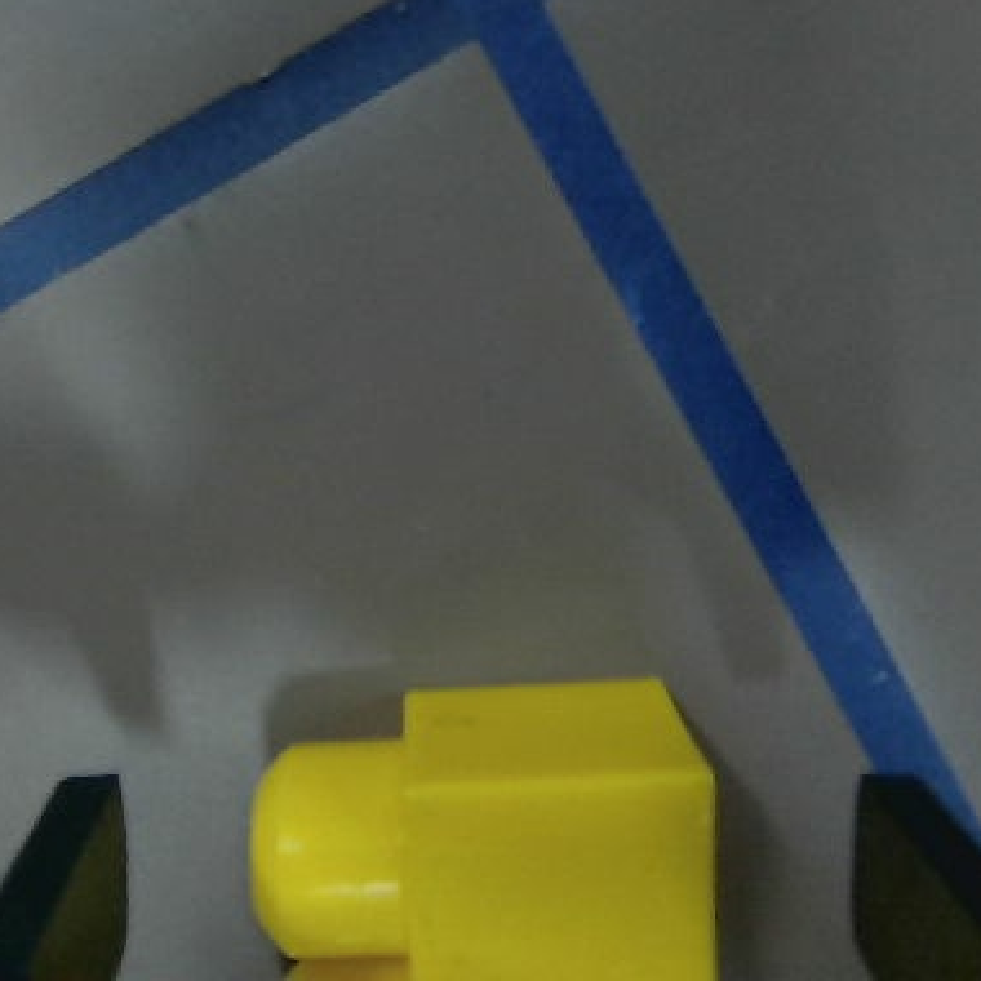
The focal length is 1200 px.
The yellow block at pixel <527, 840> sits 15 mm from the gripper's fingertips.
